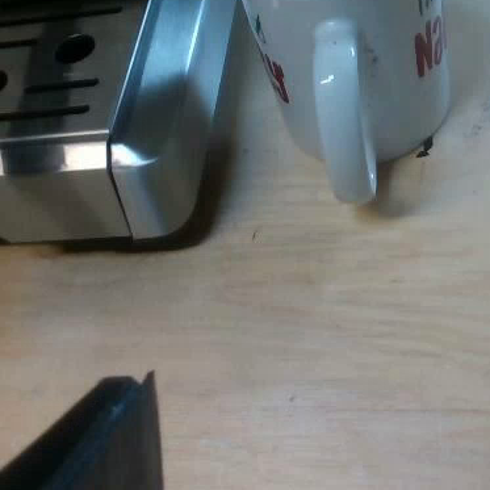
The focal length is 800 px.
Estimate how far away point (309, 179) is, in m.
0.365
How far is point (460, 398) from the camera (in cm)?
29.0
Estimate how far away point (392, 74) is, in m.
0.322
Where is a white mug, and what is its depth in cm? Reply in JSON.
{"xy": [348, 25], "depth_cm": 29.5}
